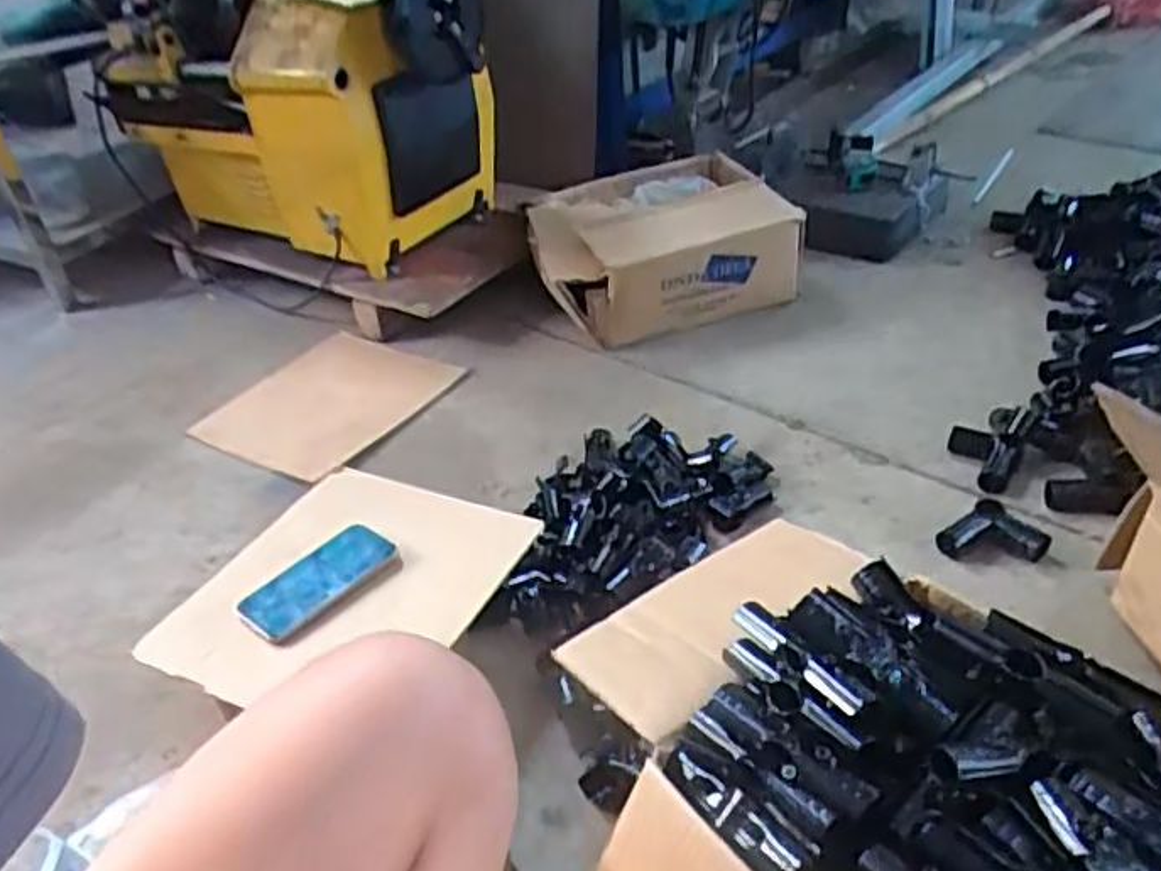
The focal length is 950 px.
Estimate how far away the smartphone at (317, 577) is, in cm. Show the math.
Edges: (251, 630), (385, 537)
Actual size parallel to the image plane: about 15.1 cm
Size in the image = sqrt((385 - 251)^2 + (630 - 537)^2) = 163 px
Distance = focal length * actual size / size in the image = 950 * 15.1 / 163 = 88.0 cm
